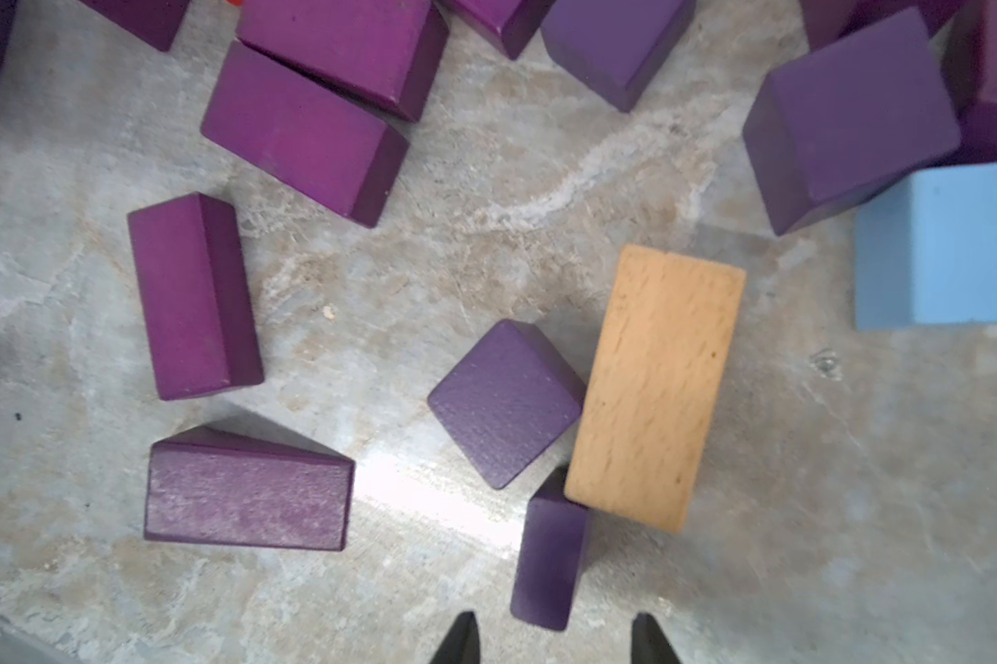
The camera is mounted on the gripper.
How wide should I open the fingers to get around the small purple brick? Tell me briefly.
About 1.8cm across.

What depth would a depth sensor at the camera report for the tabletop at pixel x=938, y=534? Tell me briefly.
14.7cm.

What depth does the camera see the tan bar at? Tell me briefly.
Somewhere near 12.8cm.

